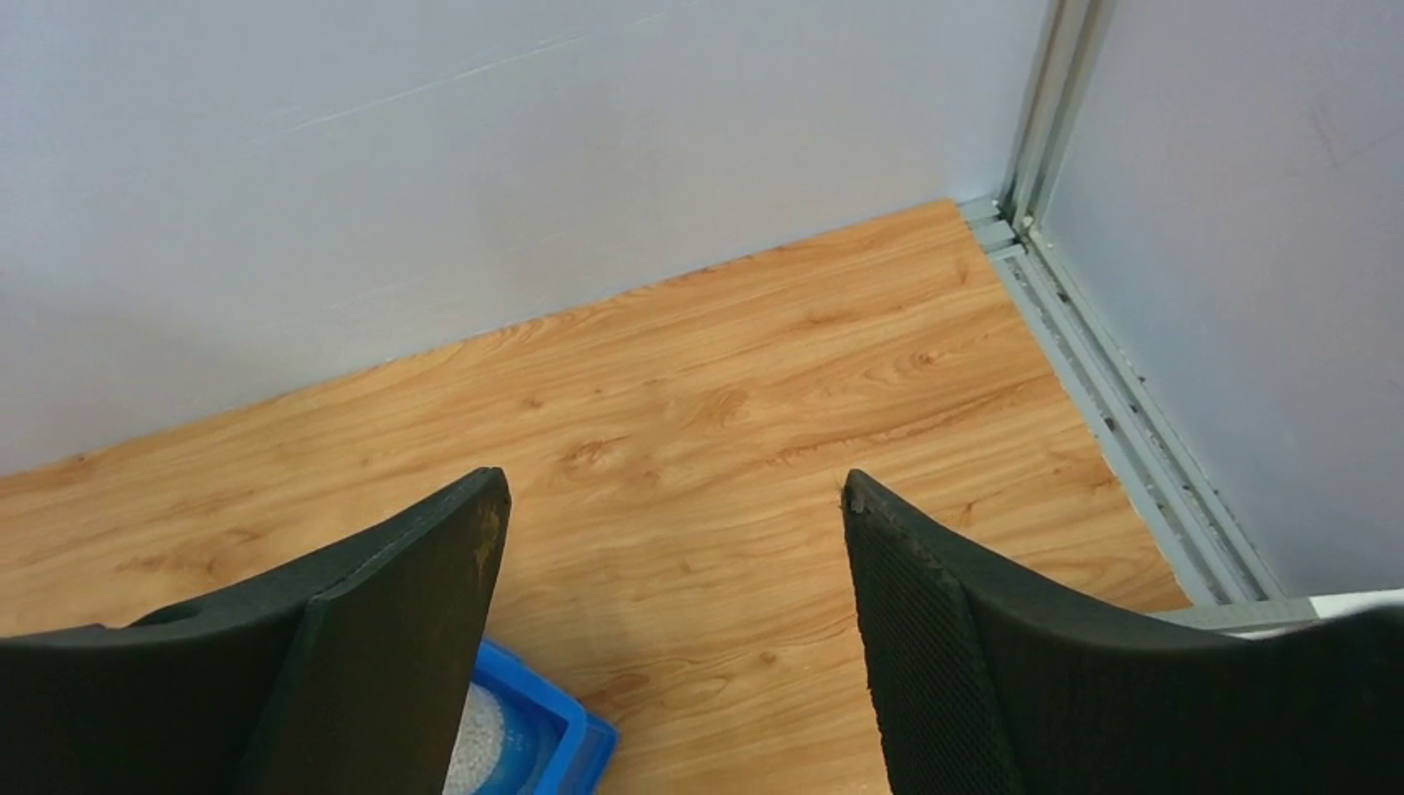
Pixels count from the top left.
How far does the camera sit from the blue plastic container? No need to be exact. Approximately 16 inches
